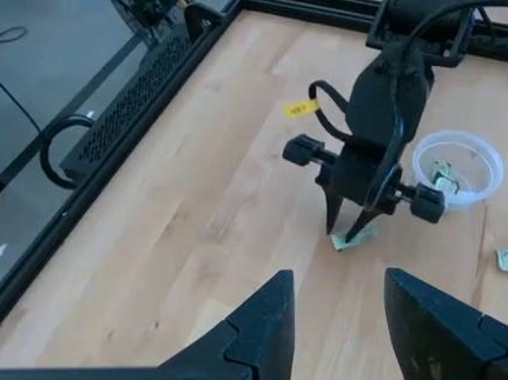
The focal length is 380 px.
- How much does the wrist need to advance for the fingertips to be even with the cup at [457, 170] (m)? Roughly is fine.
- ~0.40 m
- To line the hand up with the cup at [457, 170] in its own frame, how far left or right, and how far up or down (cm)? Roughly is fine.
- right: 20 cm; down: 6 cm
